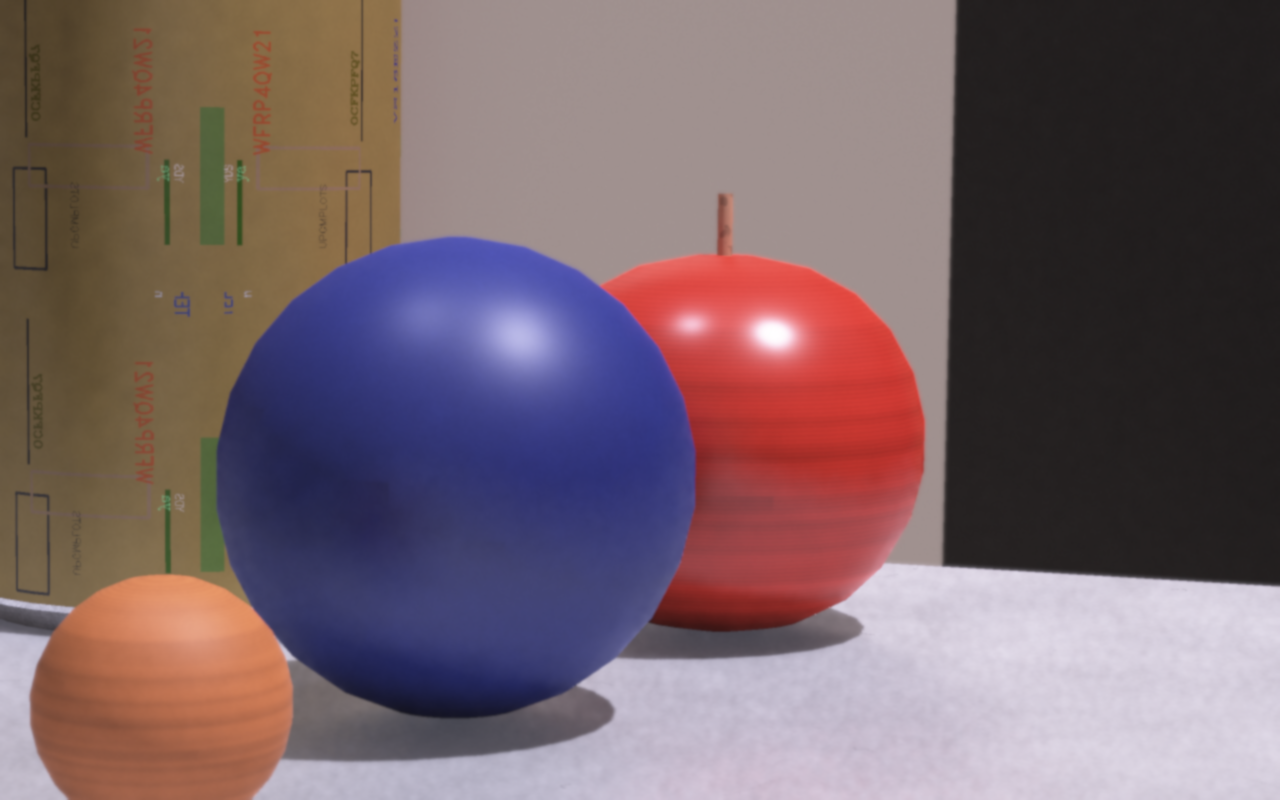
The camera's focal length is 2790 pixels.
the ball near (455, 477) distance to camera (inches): 14.0
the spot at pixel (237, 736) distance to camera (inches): 12.3
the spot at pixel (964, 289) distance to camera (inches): 229.6
